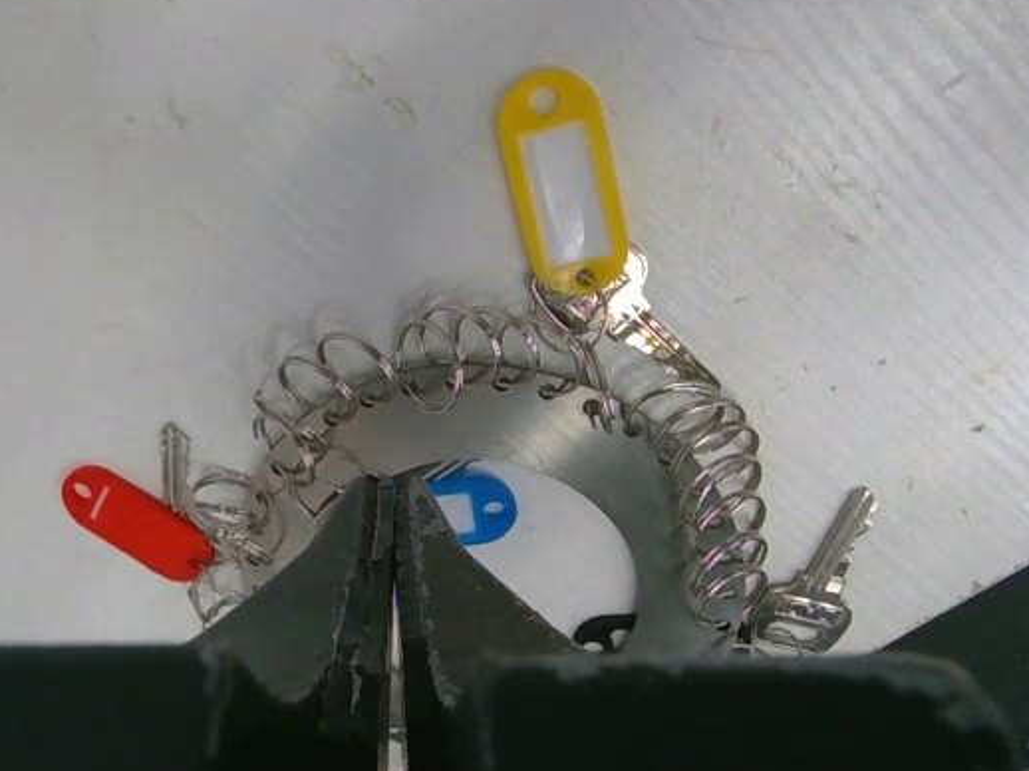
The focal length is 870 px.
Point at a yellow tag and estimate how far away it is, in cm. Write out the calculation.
Pixel: (553, 136)
Endpoints: (540, 72), (585, 292)
Span in pixels = sqrt((585 - 540)^2 + (292 - 72)^2) = 225 px
Physical span ≈ 4.8 cm
Distance = focal length * physical span / span in pixels = 870 * 4.8 / 225 = 18.6 cm
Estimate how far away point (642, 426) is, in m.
0.207
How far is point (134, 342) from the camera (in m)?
0.225
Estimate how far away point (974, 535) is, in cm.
20.9
